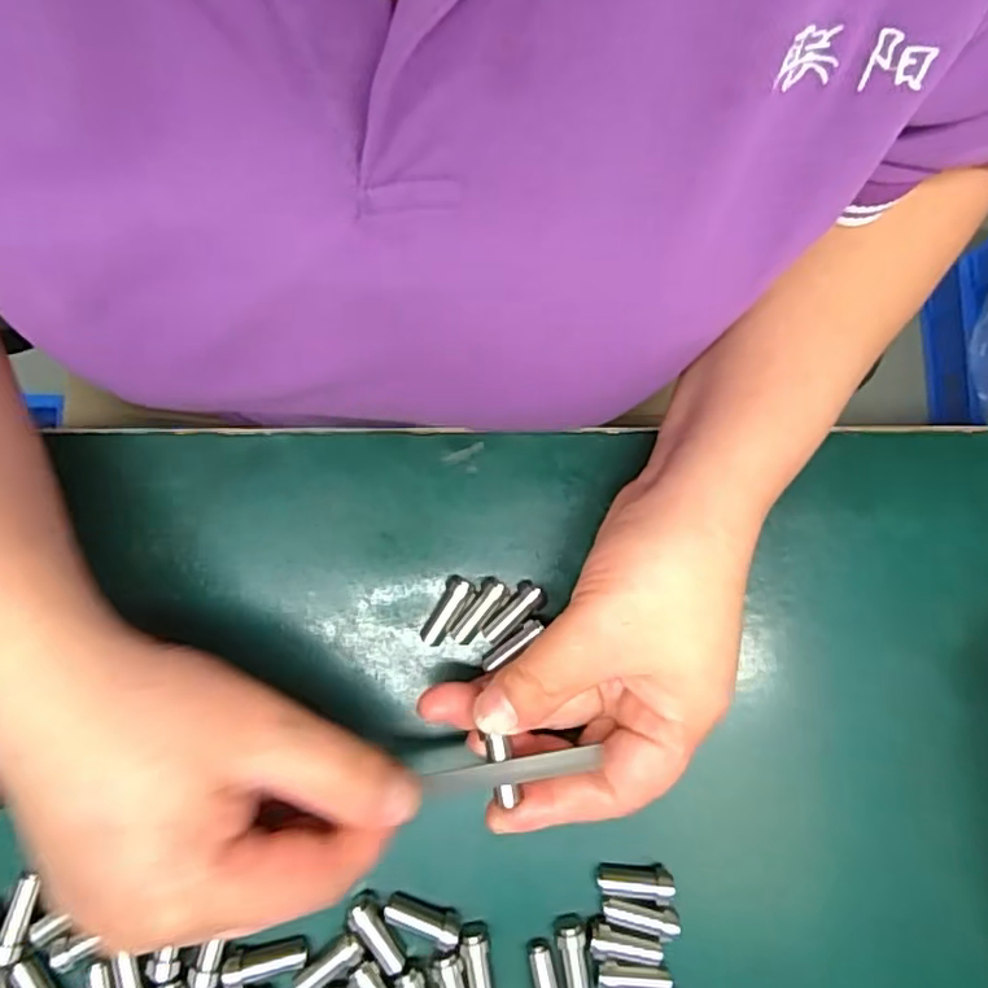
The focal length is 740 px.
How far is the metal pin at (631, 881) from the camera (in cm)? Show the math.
Edge pixels: (596, 876), (675, 887)
True size ~ 2.9 cm
Size in pixels = sqrt((675 - 596)**2 + (887 - 876)**2) = 80 px
Depth = focal length * true size / size in pixels = 740 * 2.9 / 80 = 26.8 cm
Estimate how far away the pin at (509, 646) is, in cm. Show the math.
Edge pixels: (483, 671), (541, 621)
True size ~ 2.8 cm
Size in pixels = sqrt((541 - 483)**2 + (671 - 621)**2) = 77 px
Depth = focal length * true size / size in pixels = 740 * 2.8 / 77 = 26.9 cm
